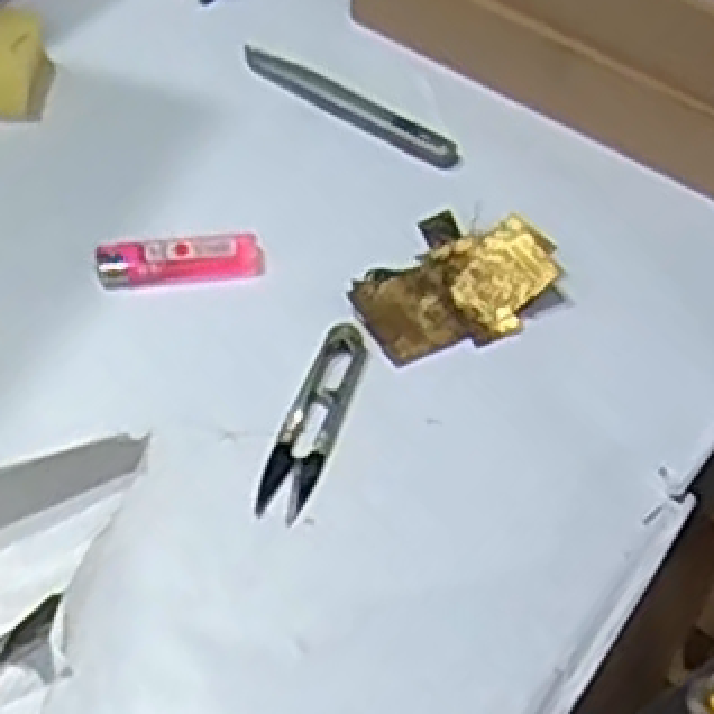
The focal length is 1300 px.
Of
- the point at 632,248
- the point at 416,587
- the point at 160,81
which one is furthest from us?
the point at 160,81

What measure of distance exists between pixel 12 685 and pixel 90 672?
2.8 cm

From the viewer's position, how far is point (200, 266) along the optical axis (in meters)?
0.620

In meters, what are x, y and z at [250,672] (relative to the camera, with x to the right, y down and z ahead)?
(-0.039, 0.116, 0.488)

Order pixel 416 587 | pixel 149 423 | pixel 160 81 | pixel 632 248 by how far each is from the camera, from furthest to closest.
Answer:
1. pixel 160 81
2. pixel 632 248
3. pixel 149 423
4. pixel 416 587

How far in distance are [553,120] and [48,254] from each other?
27.7 cm

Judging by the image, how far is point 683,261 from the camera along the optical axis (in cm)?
62.3

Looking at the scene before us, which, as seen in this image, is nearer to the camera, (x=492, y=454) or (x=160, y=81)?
(x=492, y=454)

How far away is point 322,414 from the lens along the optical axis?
0.567 meters

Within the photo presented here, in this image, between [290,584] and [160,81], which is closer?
[290,584]

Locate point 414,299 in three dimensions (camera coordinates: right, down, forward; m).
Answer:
(0.027, -0.027, 0.611)

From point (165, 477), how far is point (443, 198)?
0.209 meters

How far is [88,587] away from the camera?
0.508 meters

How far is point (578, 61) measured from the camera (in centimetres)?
67.4

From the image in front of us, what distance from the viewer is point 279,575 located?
0.517 metres

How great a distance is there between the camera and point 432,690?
0.481 meters

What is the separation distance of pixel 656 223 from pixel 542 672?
10.12 inches

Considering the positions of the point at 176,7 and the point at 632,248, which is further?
the point at 176,7

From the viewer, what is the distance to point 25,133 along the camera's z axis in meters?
0.682

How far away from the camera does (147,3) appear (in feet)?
2.502

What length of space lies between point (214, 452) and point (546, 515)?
14.2cm

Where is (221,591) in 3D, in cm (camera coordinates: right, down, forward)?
(-5.2, 9.0, 51.1)

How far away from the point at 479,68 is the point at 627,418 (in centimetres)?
25.2
